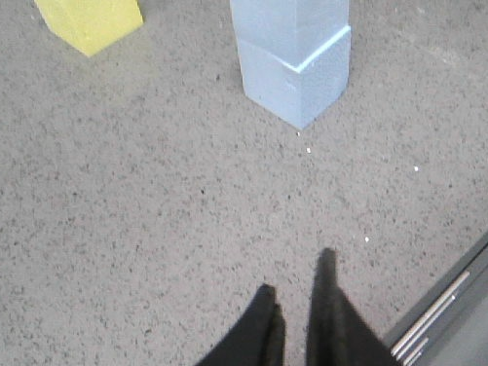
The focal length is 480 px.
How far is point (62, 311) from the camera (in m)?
0.295
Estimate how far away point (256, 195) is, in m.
0.339
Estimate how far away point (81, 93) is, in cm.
39.7
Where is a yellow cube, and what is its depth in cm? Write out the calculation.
Pixel: (91, 24)
Edges: (49, 28), (137, 28)
Size in pixels = 137 - 49 = 88 px
Physical size ≈ 7.6 cm
Depth = focal length × physical size / size in pixels = 480 × 7.6 / 88 = 41.5 cm
